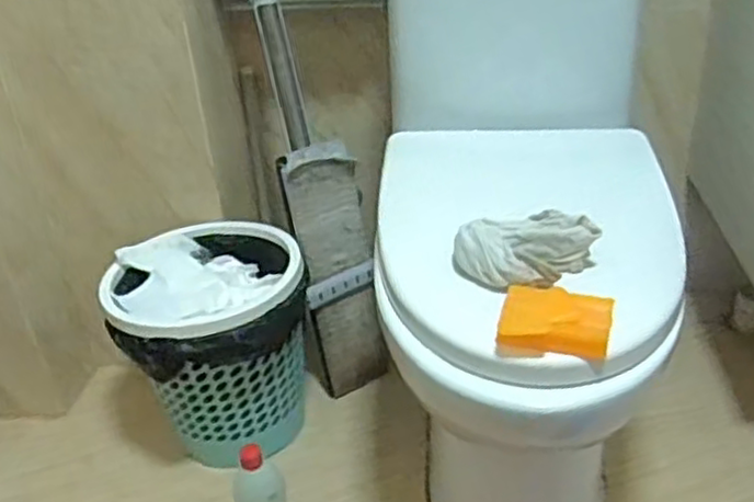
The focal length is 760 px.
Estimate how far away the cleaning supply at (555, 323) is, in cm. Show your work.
Edges: (499, 318), (611, 327)
Physical span ≈ 10.6 cm
Apparent span = √((611 − 499)² + (327 − 318)²) = 112 px
Depth = focal length × physical span ÷ apparent span = 760 × 10.6 ÷ 112 = 71.9 cm
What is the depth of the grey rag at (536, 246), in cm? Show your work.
Edges: (452, 255), (600, 236)
Physical span ≈ 15.5 cm
Apparent span = √((600 − 452)² + (255 − 236)²) = 149 px
Depth = focal length × physical span ÷ apparent span = 760 × 15.5 ÷ 149 = 79.1 cm
